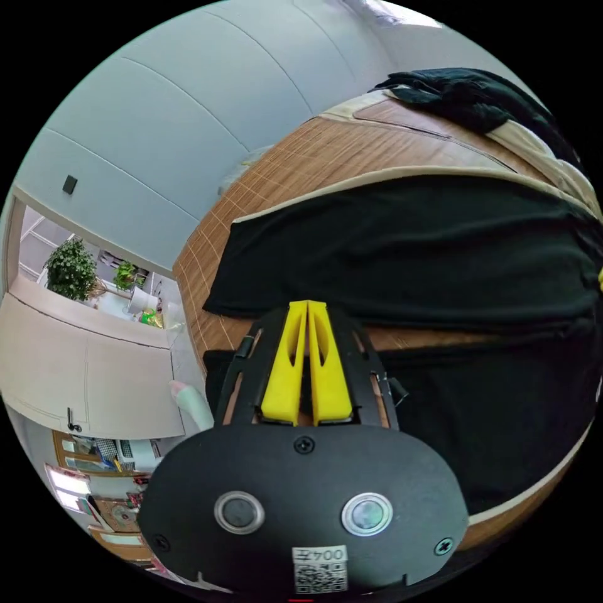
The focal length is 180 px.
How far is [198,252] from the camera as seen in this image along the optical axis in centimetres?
51.5

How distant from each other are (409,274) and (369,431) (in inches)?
8.86

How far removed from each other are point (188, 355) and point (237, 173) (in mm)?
1684

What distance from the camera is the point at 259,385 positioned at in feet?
0.22

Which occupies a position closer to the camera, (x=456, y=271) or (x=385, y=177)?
(x=456, y=271)

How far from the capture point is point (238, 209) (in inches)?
18.84

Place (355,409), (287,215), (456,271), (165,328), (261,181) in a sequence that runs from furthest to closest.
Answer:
(165,328) > (261,181) > (287,215) > (456,271) > (355,409)

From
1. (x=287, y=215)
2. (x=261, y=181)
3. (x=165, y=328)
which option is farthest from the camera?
(x=165, y=328)

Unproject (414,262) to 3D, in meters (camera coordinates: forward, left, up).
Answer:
(0.216, -0.155, 0.062)

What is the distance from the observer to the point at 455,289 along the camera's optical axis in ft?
0.59

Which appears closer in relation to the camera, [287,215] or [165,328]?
[287,215]

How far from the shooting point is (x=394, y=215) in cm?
24.2

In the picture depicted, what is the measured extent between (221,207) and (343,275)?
0.51 meters

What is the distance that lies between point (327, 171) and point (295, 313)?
1.407 ft

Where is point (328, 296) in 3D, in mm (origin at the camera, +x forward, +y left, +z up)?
(263, -36, 15)

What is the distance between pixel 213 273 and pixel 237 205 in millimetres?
236

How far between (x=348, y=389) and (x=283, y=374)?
2.9 cm

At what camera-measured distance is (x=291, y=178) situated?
417 mm

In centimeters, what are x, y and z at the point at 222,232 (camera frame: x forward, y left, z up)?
(48.4, 25.2, 23.0)

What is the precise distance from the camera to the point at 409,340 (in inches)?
7.80

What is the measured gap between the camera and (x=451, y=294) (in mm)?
180

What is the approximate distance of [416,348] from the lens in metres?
0.19

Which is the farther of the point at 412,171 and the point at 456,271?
the point at 412,171
